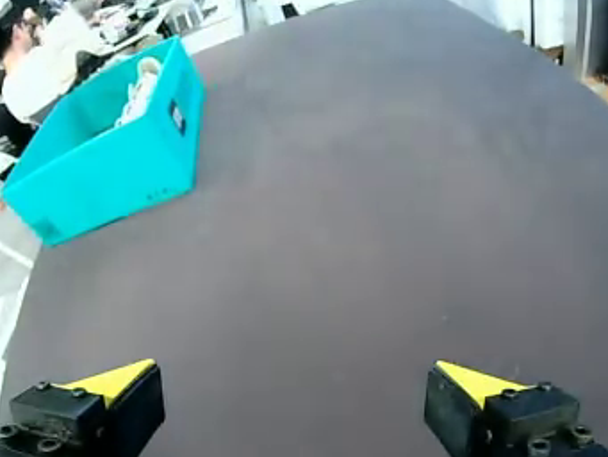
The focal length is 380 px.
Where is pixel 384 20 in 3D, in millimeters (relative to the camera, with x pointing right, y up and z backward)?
(191, 487, -777)

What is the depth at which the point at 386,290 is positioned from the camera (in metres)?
0.34

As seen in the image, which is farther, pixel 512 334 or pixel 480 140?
pixel 480 140

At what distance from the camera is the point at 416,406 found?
0.27m

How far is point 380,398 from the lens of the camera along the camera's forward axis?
277 mm

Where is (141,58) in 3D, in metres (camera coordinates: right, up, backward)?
(-0.342, 0.361, -0.688)

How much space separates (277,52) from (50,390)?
0.85 m

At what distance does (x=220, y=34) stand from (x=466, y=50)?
218.2cm

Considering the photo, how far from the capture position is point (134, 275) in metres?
0.45

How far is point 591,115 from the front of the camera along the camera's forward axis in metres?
0.41

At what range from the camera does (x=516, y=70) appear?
0.52 m

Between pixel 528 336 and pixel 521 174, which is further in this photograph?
pixel 521 174

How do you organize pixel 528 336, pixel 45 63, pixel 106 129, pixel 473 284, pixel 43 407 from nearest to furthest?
pixel 43 407
pixel 528 336
pixel 473 284
pixel 106 129
pixel 45 63

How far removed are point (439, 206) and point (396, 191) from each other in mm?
54

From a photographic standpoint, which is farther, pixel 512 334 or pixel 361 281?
pixel 361 281

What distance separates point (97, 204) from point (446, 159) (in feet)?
1.61

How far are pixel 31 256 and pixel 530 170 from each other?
103.43 inches

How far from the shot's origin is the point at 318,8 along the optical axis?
1.34 m

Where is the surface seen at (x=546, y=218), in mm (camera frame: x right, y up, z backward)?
(253, 10, -336)

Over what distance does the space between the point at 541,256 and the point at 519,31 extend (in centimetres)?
209.9

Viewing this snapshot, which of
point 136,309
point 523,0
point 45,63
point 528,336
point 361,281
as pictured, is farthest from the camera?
point 523,0

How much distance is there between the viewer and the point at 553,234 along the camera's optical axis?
12.67 inches

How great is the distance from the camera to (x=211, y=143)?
0.60 meters
